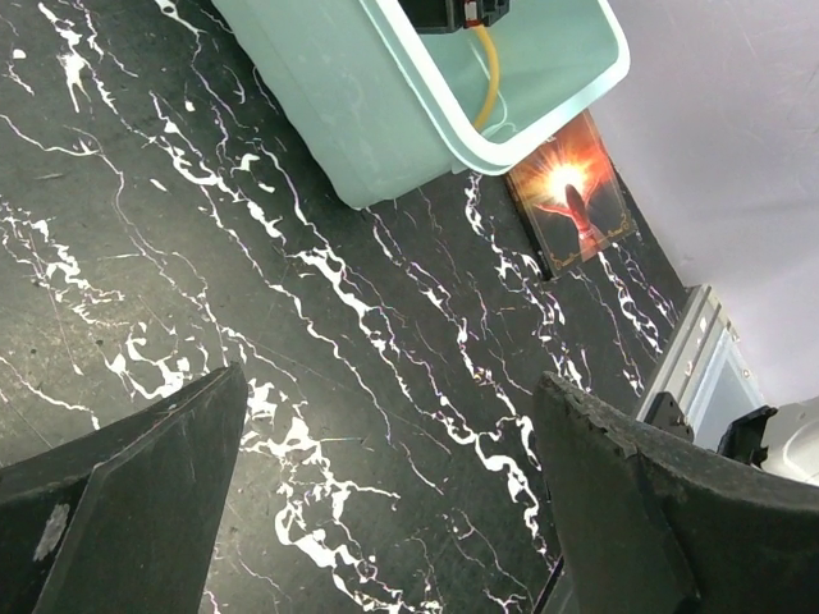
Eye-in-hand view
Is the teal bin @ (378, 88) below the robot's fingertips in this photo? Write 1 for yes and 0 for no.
0
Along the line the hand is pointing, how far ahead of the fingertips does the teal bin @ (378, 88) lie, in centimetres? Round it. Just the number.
20
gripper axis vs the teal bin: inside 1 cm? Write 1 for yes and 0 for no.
0
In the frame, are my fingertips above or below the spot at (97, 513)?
above
